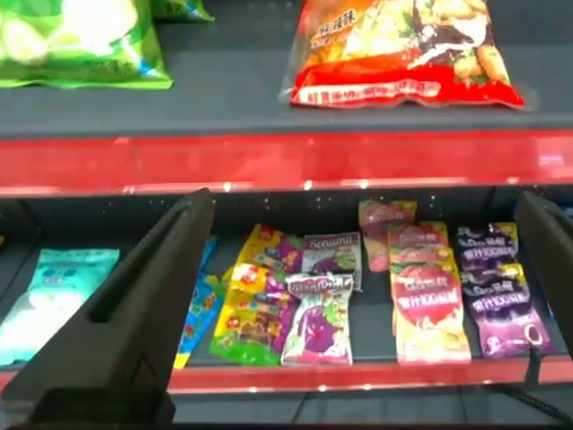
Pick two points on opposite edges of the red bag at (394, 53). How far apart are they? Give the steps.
Real size ≈ 15.5 cm
Endpoints: (295, 53), (501, 54)
Size in the image = sqrt((501 - 295)^2 + (54 - 53)^2) = 206 px
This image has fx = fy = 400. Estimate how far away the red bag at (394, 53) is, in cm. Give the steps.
Depth = focal length * real size / size in the image = 400 * 15.5 / 206 = 30.1 cm
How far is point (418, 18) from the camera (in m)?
0.280
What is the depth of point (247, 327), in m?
0.601
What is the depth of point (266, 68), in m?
0.342
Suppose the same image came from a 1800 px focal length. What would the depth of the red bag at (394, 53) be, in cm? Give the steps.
Depth = focal length * real size / size in the image = 1800 * 15.5 / 206 = 135.4 cm
